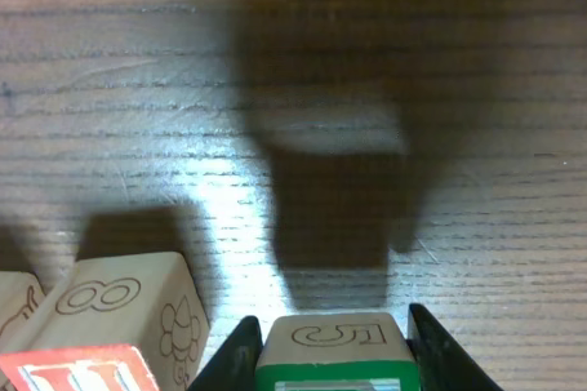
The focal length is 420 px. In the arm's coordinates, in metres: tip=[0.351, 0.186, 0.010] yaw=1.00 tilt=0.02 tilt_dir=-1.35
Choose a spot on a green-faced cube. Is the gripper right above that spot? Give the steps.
Green-faced cube: at (337, 372)
Going straight down, the gripper lands at: (324, 292)
Error right in the picture ≈ 0.003 m
Error up in the picture ≈ 0.012 m, after correcting for the viewing angle (in raw pixels, the point is below the landing spot)
Picture right, in the arm's axes = (cos(yaw), sin(yaw)) = (cos(1.00), sin(1.00)) = (0.540, 0.841)
Picture up, in the arm's axes = (-sin(yaw), cos(yaw)) = (-0.841, 0.540)
Move = error right * picture right + error up * picture up = 0.003 * (0.540, 0.841) + 0.012 * (-0.841, 0.540) = (-0.008, 0.009) m
Target = tip + move = (0.351, 0.186) + (-0.008, 0.009) = (0.343, 0.195) m
Length of the move = sqrt((-0.008)^2 + 0.009^2) = 0.012 m
Lined up (within 0.02 m)? 0.012 < 0.02, so yes
